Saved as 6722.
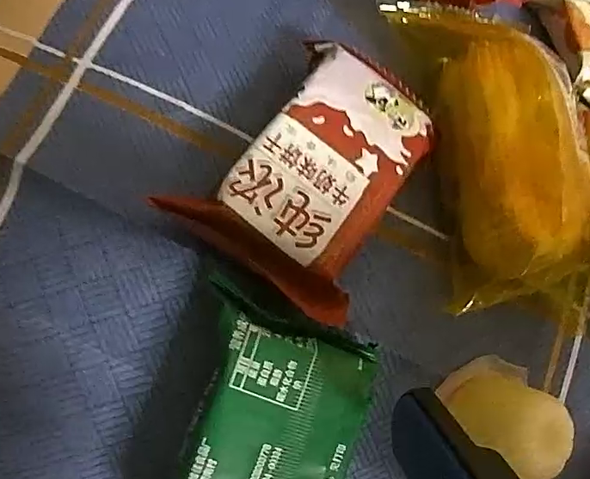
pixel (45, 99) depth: 5.9 inches
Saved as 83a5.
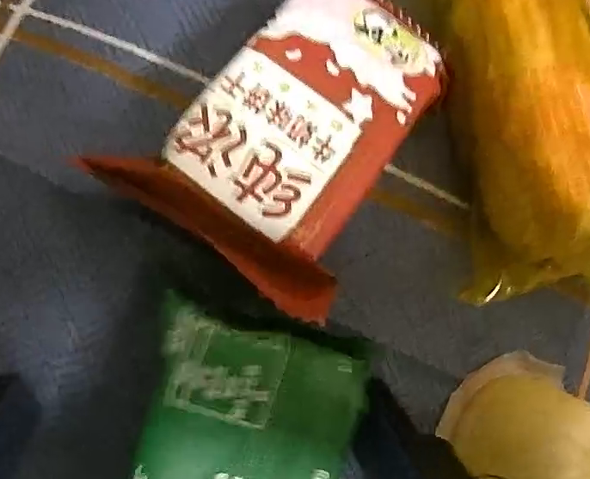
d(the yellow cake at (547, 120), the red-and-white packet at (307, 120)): 2.1 inches
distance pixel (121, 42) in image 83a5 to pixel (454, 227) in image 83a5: 3.9 inches
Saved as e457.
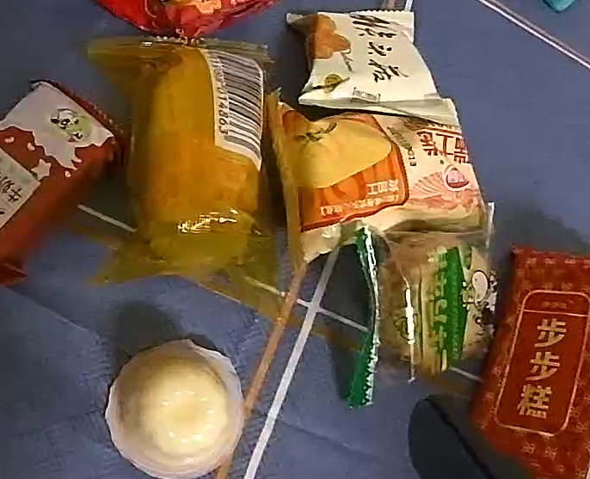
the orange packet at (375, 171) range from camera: 7.2 inches
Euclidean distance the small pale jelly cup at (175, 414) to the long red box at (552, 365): 5.8 inches
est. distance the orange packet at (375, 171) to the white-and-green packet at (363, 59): 2.4 inches
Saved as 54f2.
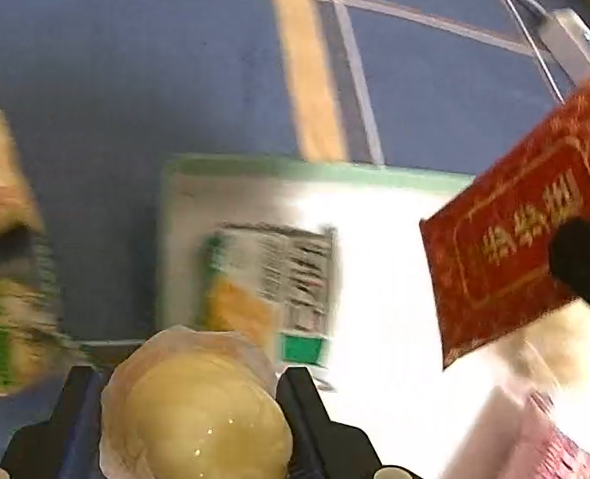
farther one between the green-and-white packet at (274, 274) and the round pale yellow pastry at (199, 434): The green-and-white packet
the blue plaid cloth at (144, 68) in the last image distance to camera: 10.6 inches
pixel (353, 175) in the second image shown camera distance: 4.3 inches
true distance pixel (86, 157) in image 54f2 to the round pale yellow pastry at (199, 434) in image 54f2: 7.5 inches
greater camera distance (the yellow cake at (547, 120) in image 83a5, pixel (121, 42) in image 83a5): Pixel (121, 42) in image 83a5
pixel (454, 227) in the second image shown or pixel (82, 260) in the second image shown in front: Pixel (82, 260) in the second image shown
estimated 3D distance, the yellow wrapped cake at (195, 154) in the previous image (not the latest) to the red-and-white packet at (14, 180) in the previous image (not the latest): 2.6 inches
